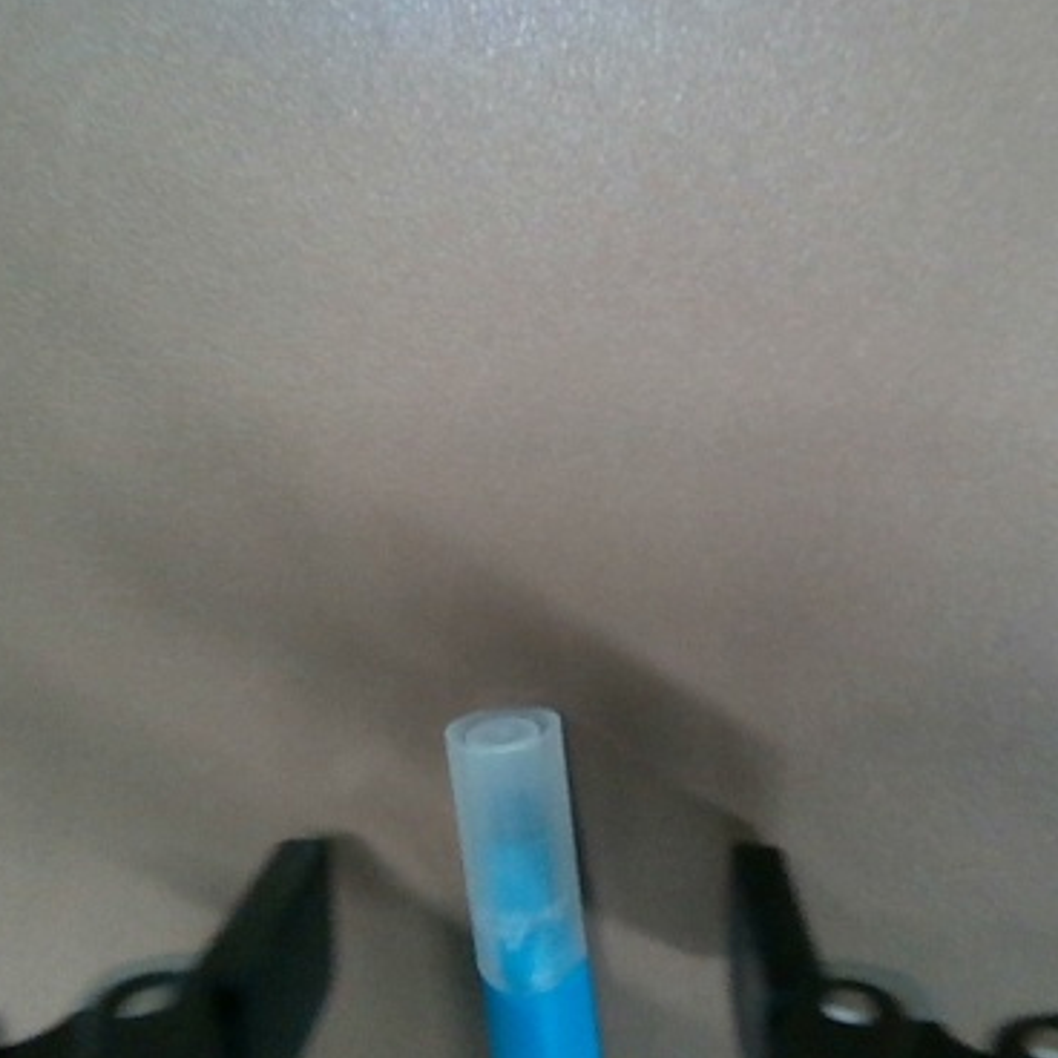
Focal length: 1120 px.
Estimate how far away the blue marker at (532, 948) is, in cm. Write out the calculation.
True size ≈ 1.6 cm
Edges: (474, 956), (588, 942)
Size in pixels = √((588 − 474)² + (956 − 942)²) = 115 px
Depth = focal length × true size / size in pixels = 1120 × 1.6 / 115 = 15.6 cm
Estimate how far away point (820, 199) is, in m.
0.139
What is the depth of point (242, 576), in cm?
15.3
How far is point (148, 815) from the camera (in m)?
0.161
